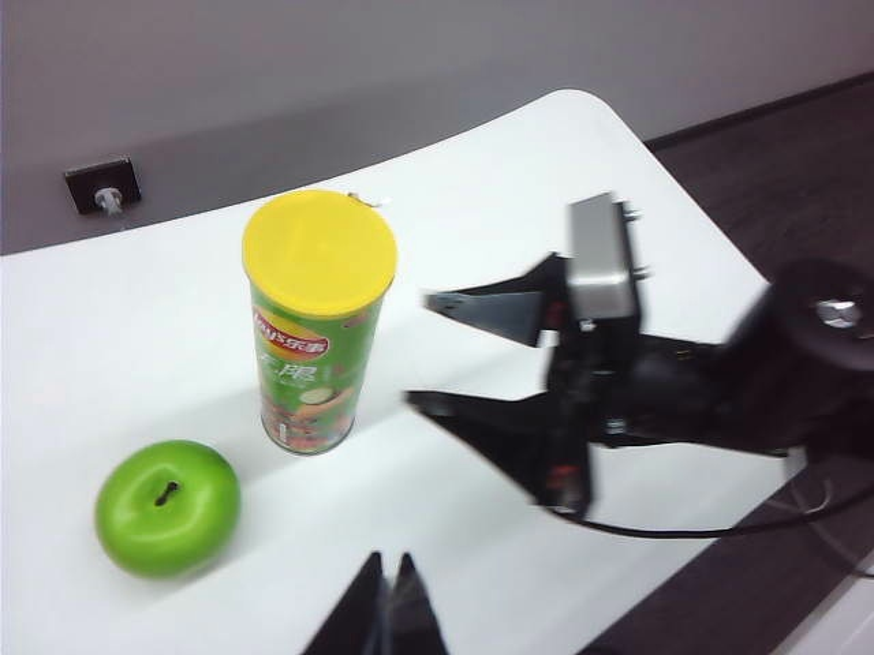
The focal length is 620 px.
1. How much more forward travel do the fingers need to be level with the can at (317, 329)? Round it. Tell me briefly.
The can at (317, 329): 19 centimetres.
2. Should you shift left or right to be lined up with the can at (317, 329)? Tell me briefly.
Left, that's it.
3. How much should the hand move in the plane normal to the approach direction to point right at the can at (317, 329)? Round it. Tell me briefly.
You'd move 5 centimetres left and 6 centimetres down.
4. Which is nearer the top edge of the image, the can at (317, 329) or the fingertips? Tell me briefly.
The can at (317, 329) is nearer the top of the image than the fingertips.
